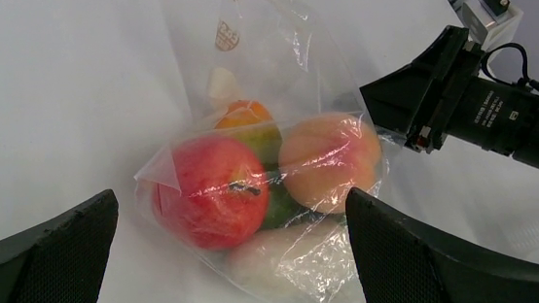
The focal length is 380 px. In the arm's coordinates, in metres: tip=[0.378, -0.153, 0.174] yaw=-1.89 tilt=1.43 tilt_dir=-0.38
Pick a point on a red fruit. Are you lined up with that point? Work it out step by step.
Red fruit: pixel (209, 192)
Spot straight below the gripper: (143, 283)
Offset right in the picture ≈ 0.022 m
Offset up in the picture ≈ 0.043 m
Picture right, in the arm's axes = (cos(yaw), sin(yaw)) = (cos(-1.89), sin(-1.89)) = (-0.314, -0.949)
Picture up, in the arm's axes = (-sin(yaw), cos(yaw)) = (0.949, -0.314)
Move = offset right × picture right + offset up × picture up = 0.022 × (-0.314, -0.949) + 0.043 × (0.949, -0.314) = (0.034, -0.034) m
Goal = tip + move = (0.378, -0.153) + (0.034, -0.034) = (0.412, -0.187) m
Length of the move = √(0.034² + (-0.034)²) = 0.048 m
Lined up (within 0.02 m)? 0.048 ≥ 0.02, so no
